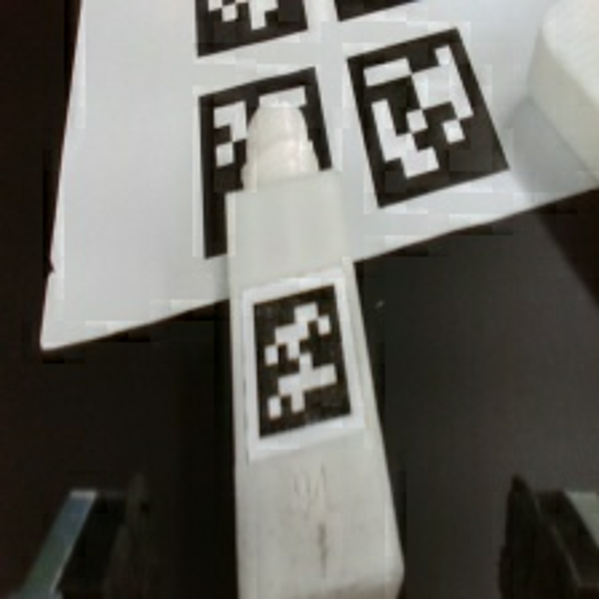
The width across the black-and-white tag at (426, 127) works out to 4.7 centimeters.
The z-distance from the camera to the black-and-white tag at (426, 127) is 16.0 centimeters.
